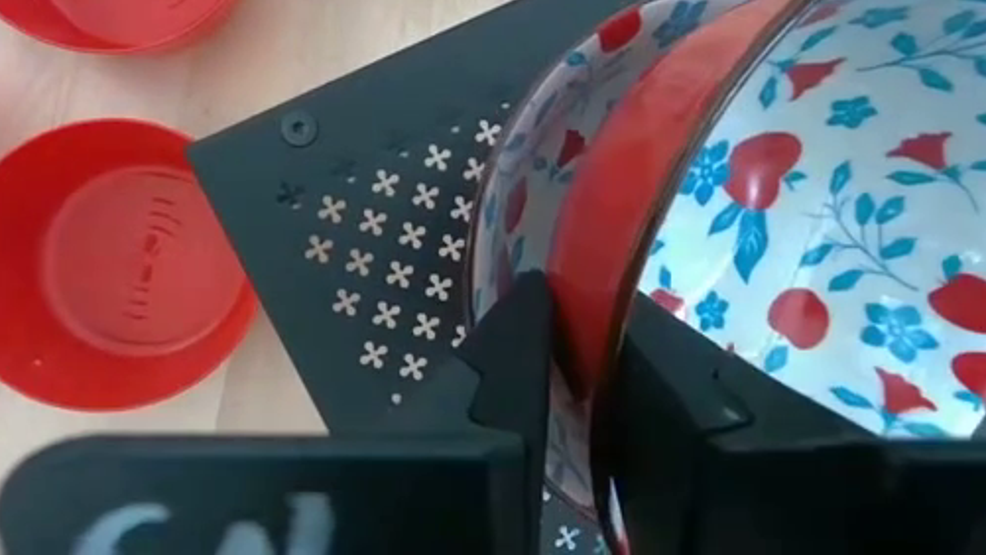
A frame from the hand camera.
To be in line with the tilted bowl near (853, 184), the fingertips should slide 2.9 in to the right.
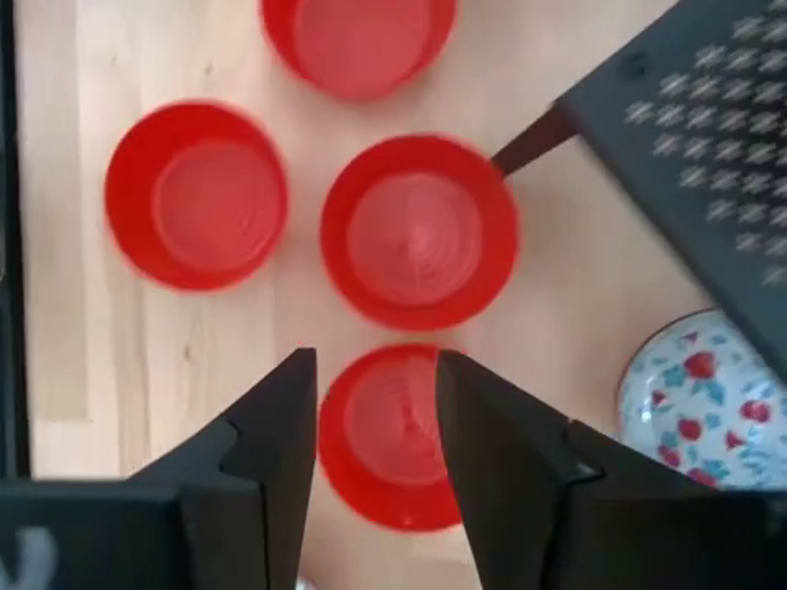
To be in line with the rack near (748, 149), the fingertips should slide 6.0 in to the right.
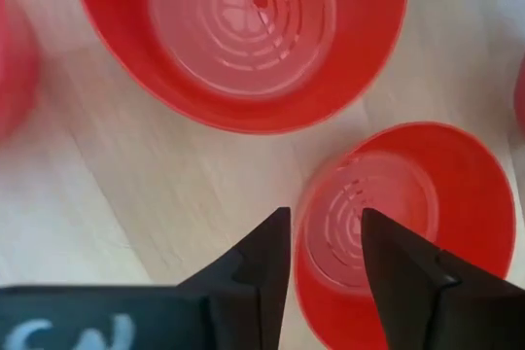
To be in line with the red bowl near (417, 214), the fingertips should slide 2.4 in to the right.
